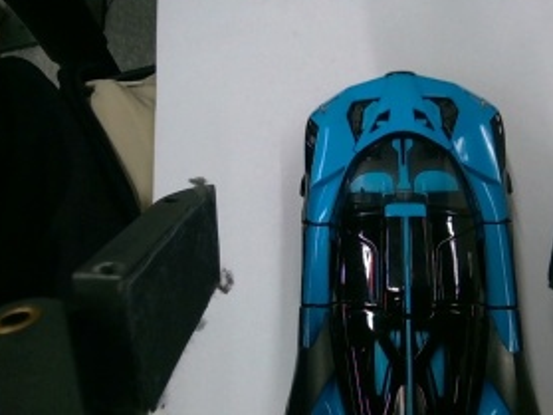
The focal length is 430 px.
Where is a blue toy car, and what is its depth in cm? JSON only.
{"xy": [411, 334], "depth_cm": 11.3}
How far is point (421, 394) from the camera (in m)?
0.109
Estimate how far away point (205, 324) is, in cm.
15.1
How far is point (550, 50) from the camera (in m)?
0.177
